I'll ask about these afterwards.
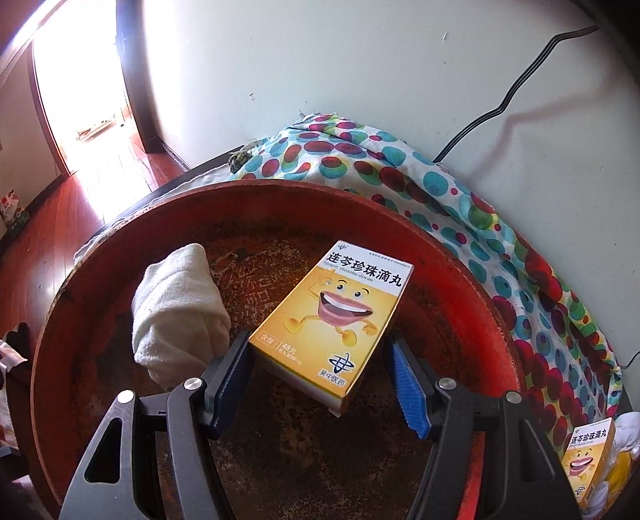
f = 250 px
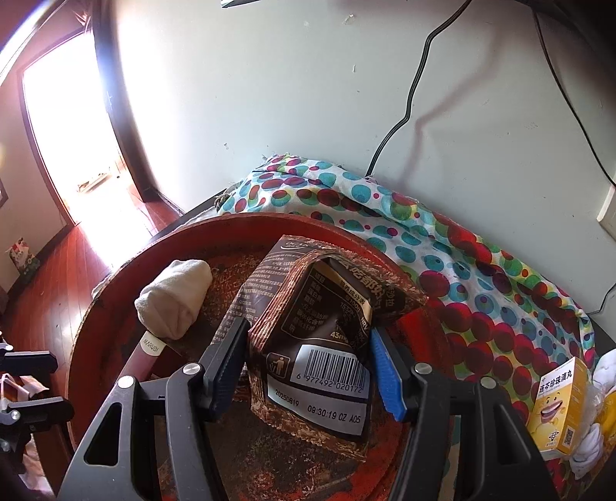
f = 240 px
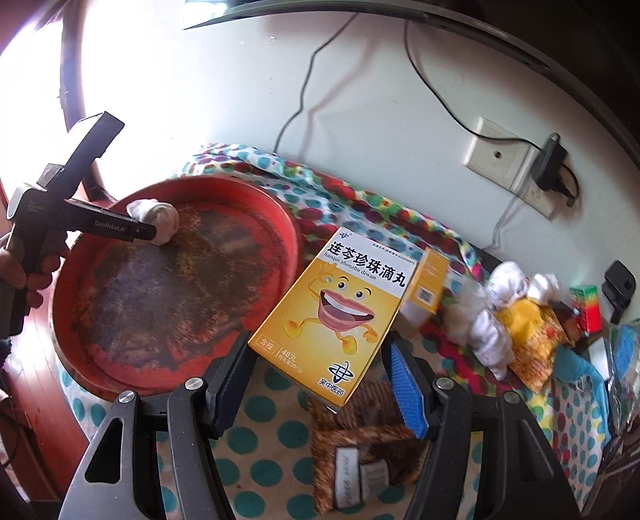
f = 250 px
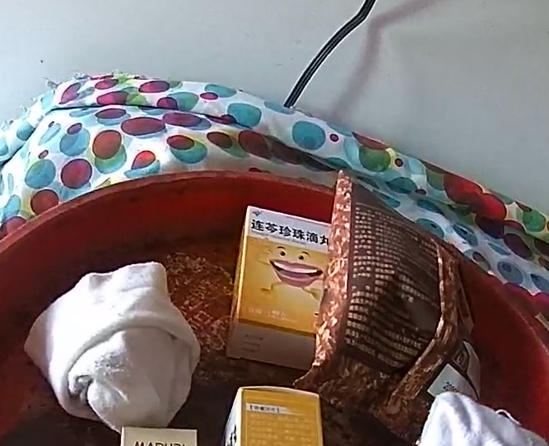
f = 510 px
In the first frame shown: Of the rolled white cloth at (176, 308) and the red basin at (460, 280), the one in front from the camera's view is the rolled white cloth.
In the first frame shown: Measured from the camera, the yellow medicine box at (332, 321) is 0.111 m away.
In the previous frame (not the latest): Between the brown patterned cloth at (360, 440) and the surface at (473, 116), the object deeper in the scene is the surface at (473, 116).
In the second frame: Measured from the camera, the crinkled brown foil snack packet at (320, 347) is 0.097 m away.
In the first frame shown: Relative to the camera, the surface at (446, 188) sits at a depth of 0.194 m.
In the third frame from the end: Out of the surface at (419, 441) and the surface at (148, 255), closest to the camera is the surface at (419, 441).
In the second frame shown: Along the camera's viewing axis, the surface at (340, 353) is 0.095 m out.
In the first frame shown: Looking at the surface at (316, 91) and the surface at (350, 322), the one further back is the surface at (316, 91).
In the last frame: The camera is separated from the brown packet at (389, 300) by 0.204 m.
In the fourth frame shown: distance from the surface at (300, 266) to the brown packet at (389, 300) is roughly 0.068 m
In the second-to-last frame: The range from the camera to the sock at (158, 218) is 0.241 m.
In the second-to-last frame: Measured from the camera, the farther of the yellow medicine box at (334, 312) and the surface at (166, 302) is the surface at (166, 302).
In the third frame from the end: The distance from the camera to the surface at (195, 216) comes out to 0.577 m.
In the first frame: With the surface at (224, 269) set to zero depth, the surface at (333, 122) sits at 0.088 m.
